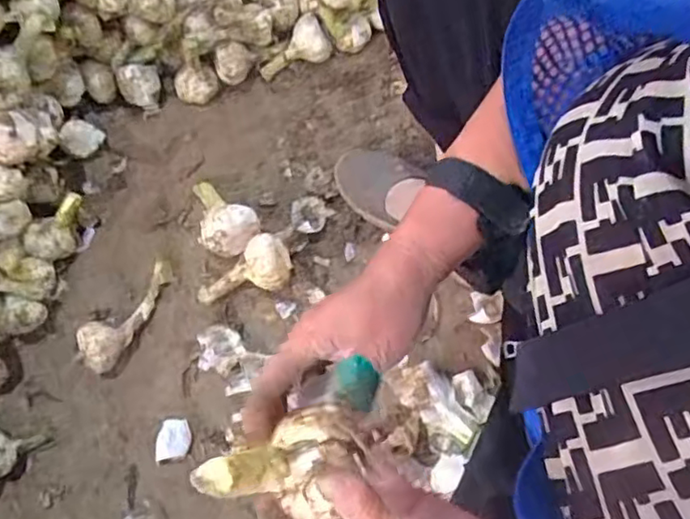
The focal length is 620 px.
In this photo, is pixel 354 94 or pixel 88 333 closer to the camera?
pixel 88 333

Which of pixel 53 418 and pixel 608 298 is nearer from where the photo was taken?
pixel 608 298

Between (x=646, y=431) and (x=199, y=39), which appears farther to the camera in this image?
(x=199, y=39)

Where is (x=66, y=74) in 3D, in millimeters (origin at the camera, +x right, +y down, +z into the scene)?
(-337, -223, 747)

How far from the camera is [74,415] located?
716 mm

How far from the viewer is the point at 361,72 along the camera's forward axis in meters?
0.84

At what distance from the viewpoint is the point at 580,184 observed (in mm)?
277

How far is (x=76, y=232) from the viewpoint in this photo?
750mm

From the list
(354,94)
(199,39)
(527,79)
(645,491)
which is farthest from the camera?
(354,94)

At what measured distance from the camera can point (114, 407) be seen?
70.8cm

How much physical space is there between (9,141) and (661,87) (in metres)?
0.62

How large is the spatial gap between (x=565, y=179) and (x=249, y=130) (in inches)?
23.23

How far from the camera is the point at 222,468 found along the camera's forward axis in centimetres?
31.3

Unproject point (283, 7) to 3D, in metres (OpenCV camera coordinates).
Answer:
(-0.083, -0.336, 0.827)

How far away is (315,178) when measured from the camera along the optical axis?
2.560 ft

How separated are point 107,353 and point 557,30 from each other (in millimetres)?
563

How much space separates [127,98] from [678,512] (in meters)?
0.77

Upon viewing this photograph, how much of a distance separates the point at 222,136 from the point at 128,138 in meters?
0.12

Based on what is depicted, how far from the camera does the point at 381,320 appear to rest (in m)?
0.36

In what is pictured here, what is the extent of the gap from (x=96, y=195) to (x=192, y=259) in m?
0.15

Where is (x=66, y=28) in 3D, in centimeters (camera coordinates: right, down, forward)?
(-32.9, -27.2, 73.1)

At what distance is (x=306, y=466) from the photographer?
1.111ft

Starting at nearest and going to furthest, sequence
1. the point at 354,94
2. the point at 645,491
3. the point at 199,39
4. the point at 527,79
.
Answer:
the point at 645,491 < the point at 527,79 < the point at 199,39 < the point at 354,94
